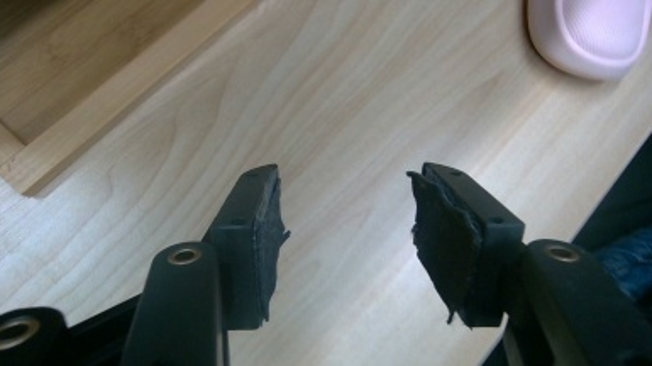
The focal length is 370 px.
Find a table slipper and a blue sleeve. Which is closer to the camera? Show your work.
Table slipper: at (588, 33), depth ≈ 25.8 cm
Blue sleeve: at (644, 255), depth ≈ 30.5 cm
Compare the depths: 25.8 < 30.5
Closer: table slipper
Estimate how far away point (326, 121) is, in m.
0.249
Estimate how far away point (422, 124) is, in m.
0.260
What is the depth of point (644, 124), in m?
0.291
